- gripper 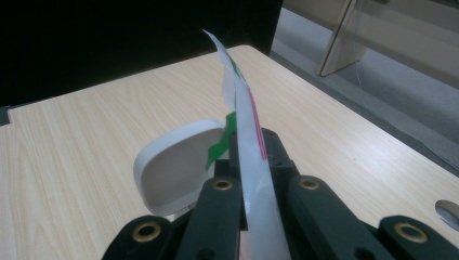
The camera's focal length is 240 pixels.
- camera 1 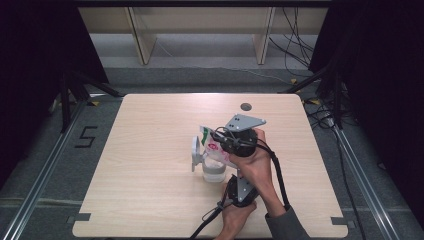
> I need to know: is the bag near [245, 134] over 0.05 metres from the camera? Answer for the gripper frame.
yes
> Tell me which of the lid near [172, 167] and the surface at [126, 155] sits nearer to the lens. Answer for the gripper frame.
lid near [172, 167]
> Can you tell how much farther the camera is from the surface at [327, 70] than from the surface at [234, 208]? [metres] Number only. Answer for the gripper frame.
1.715
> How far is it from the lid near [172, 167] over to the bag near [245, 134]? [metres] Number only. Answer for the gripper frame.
0.080
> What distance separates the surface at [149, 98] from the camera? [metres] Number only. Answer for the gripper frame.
0.445
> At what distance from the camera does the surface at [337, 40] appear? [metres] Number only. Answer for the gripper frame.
1.596
